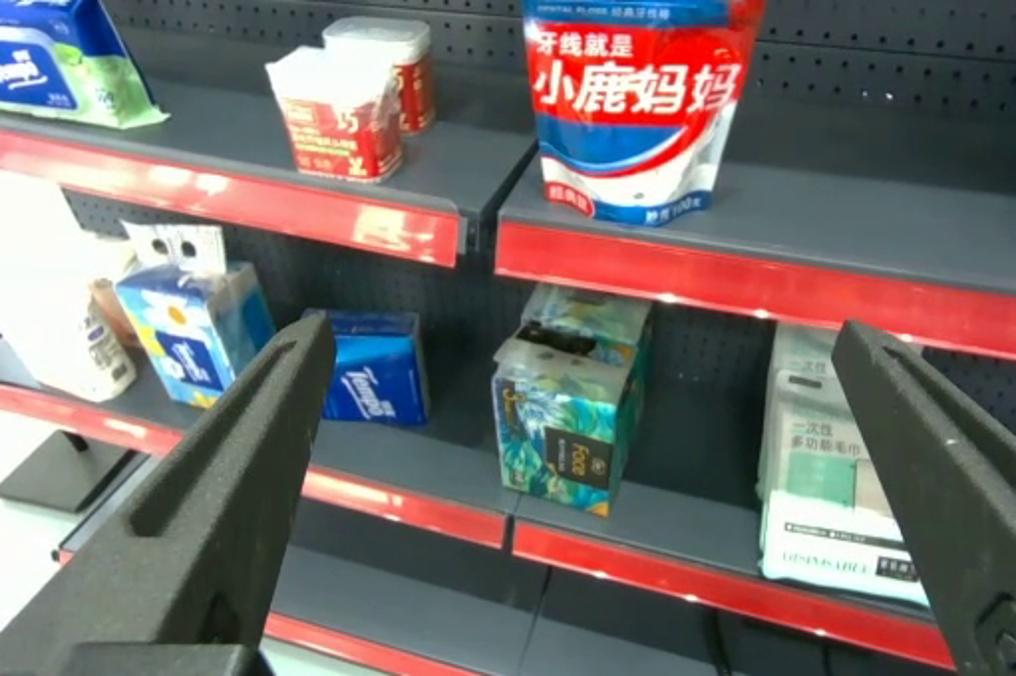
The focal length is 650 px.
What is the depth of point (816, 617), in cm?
66.4
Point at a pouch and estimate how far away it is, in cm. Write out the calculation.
Position in the image: (631, 100)
Opposite edges: (535, 113), (734, 113)
Size in pixels = 734 - 535 = 199 px
Physical size ≈ 13.3 cm
Distance = focal length × physical size / size in pixels = 650 × 13.3 / 199 = 43.4 cm
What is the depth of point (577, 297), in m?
0.72
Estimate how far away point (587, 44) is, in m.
0.41
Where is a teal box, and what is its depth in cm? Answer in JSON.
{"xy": [571, 398], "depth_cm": 62.0}
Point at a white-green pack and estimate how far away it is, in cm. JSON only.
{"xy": [840, 478], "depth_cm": 68.3}
